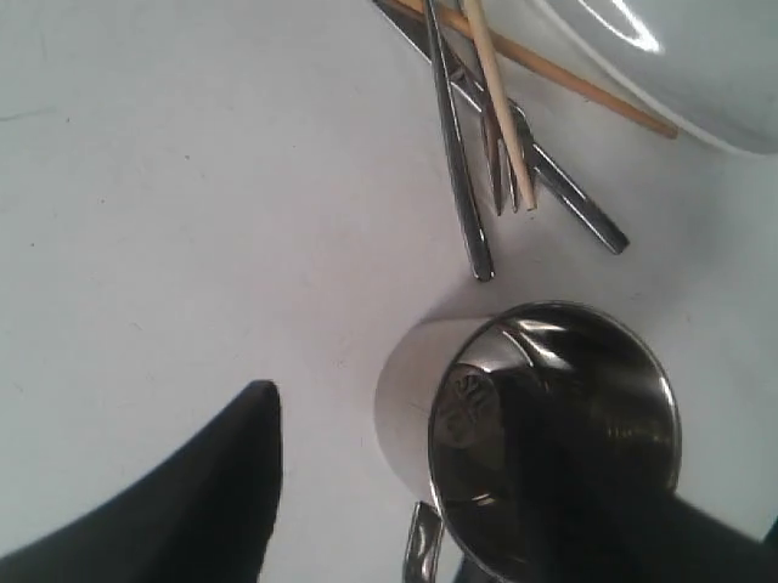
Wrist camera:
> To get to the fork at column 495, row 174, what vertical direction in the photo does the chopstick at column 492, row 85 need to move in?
Down
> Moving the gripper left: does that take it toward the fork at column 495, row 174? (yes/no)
No
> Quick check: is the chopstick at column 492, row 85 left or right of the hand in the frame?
Right
